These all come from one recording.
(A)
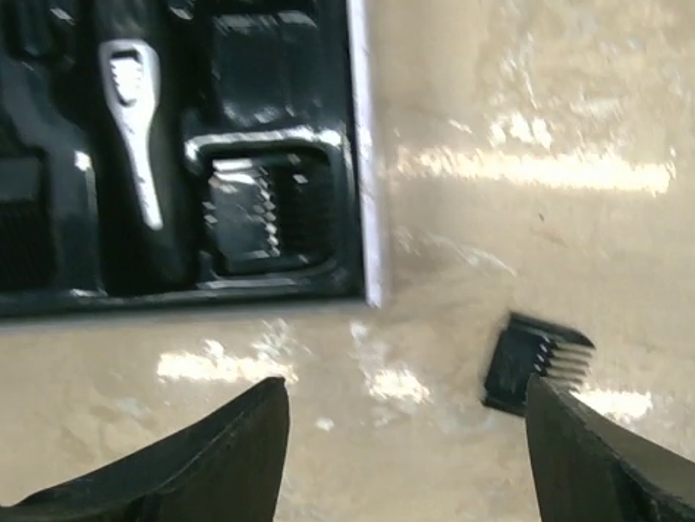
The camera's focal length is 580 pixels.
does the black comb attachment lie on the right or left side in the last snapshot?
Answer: right
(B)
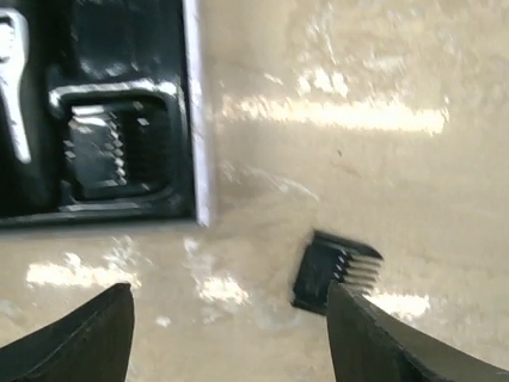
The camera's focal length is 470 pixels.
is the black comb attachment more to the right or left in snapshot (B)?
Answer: right
